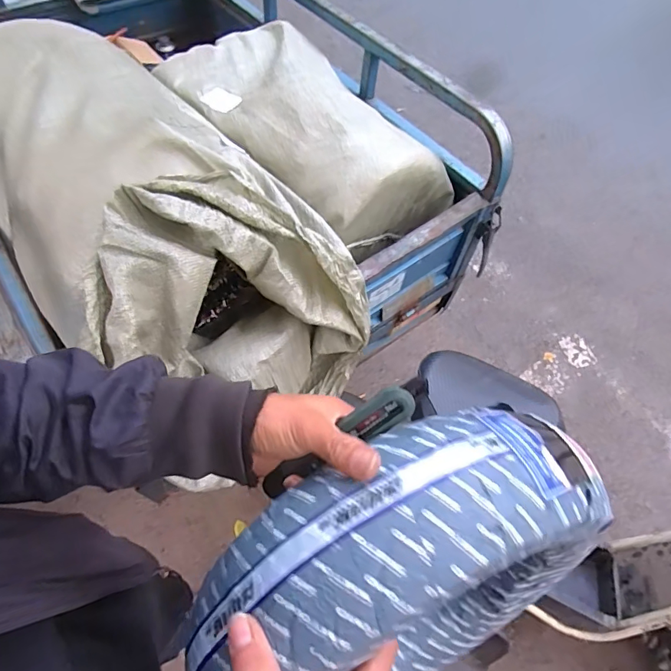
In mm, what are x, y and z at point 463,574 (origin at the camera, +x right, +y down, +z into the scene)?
(77, 143, 270)

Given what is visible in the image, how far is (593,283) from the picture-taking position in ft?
6.053

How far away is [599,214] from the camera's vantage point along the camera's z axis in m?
2.143

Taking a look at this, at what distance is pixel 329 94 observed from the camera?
3.365ft

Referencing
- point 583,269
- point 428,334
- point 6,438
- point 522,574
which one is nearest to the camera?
point 6,438

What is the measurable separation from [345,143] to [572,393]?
1.232m

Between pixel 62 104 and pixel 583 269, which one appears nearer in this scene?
pixel 62 104

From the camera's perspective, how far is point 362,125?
3.115 feet

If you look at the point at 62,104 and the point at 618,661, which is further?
the point at 618,661

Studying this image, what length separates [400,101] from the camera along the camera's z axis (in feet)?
7.931

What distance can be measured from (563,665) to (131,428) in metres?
1.398

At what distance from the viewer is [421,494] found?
0.286 metres

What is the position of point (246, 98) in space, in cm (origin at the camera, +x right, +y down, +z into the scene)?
(-19.9, -53.0, 100.8)

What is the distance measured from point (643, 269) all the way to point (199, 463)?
7.059 ft

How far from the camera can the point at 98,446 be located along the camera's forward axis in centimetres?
30.8

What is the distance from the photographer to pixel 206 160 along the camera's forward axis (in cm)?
72.0

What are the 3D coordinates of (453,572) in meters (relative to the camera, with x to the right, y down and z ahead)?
(0.070, 0.141, 0.269)

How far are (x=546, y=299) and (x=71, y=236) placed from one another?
168.8 centimetres

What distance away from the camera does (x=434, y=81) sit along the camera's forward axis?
37.79 inches

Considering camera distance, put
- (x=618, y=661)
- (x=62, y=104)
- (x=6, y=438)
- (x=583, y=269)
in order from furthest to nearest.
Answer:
(x=583, y=269), (x=618, y=661), (x=62, y=104), (x=6, y=438)

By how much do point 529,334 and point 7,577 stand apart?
1710mm

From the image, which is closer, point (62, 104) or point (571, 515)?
point (571, 515)

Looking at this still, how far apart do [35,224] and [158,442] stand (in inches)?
24.85
